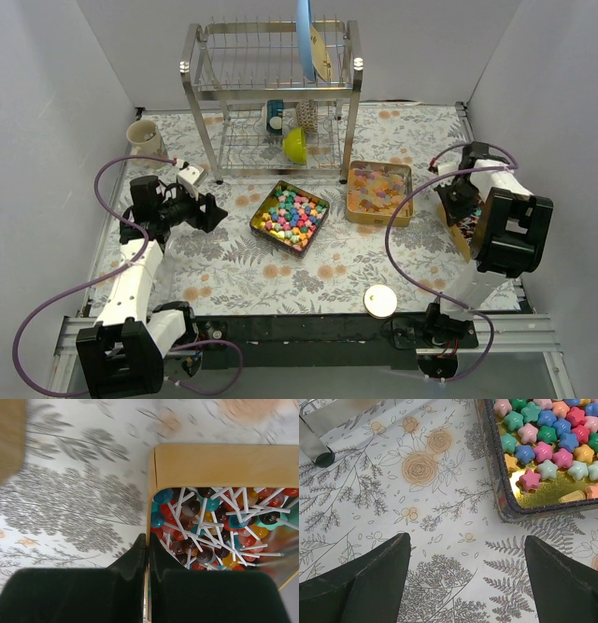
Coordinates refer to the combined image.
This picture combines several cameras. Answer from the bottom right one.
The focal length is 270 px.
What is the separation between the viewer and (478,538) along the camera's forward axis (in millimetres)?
289

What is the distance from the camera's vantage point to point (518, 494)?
295 millimetres

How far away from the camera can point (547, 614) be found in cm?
10.5

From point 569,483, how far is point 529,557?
198 millimetres

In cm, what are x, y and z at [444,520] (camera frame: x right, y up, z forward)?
(-0.4, -1.1, 29.2)

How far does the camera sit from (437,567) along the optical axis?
281mm

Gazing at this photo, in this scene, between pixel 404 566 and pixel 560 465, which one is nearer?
pixel 404 566

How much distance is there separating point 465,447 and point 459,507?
71mm

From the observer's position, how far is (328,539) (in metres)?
0.284

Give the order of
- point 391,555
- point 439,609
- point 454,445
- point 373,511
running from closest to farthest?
point 391,555 < point 439,609 < point 373,511 < point 454,445

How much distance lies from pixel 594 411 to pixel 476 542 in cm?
21.0

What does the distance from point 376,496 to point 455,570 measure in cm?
11.5

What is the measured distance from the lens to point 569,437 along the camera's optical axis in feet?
0.979

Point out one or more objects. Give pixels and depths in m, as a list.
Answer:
- floral-patterned table (426, 526): 0.290 m
- square gold tin (492, 443): 0.275 m

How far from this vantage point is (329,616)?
68 millimetres

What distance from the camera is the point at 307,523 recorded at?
287mm

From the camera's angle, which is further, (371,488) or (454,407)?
(454,407)

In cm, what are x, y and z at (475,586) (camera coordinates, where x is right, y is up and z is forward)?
(2.8, -7.8, 27.8)
